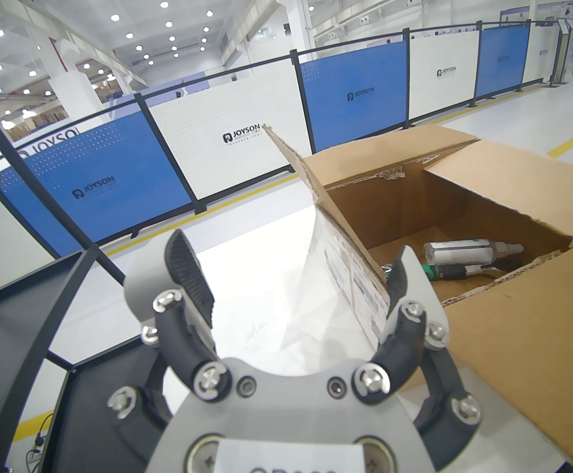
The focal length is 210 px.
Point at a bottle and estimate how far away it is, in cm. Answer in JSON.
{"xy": [464, 251], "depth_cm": 32.8}
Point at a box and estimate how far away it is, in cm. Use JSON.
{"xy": [416, 186], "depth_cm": 36.7}
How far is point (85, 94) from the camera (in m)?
3.011
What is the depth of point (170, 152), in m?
2.051
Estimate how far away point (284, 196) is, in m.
2.110
